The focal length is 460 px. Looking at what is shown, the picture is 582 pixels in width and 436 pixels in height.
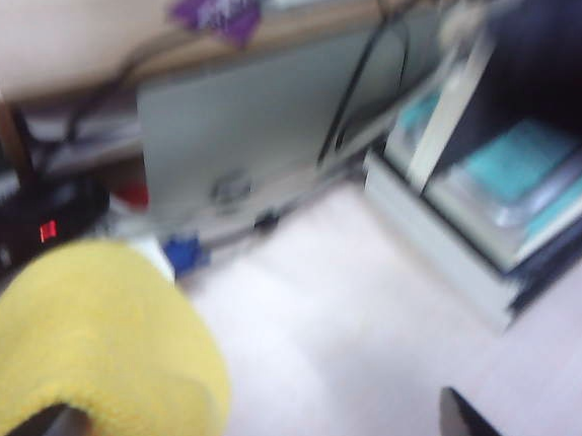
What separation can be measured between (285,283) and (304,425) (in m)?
0.128

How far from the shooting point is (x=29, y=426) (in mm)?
83

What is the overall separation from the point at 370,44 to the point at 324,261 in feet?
0.725

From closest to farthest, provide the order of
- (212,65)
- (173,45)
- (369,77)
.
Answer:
(212,65) < (173,45) < (369,77)

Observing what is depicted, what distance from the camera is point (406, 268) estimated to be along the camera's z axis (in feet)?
1.579

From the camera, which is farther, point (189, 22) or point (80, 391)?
point (189, 22)

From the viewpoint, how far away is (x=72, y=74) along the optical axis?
377 millimetres

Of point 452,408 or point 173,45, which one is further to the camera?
point 173,45

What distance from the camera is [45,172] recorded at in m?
0.396

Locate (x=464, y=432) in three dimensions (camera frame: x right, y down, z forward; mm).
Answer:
(31, 38, 81)

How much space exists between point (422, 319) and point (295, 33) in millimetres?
305

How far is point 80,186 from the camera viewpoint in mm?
396

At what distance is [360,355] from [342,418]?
5.7 centimetres

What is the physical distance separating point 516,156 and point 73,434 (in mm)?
474

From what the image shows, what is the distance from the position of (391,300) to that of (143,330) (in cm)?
36.3

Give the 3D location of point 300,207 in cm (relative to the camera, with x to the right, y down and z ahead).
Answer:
(1.1, -1.2, 51.0)

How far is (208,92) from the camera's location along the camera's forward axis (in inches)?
14.67

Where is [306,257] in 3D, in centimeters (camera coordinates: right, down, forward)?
(1.6, 4.0, 47.1)

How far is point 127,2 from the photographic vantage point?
453 millimetres

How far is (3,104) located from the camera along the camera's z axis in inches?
13.84

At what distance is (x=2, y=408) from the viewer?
9.8cm

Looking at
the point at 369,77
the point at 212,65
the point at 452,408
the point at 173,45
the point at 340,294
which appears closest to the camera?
the point at 452,408

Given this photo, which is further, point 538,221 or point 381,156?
point 381,156
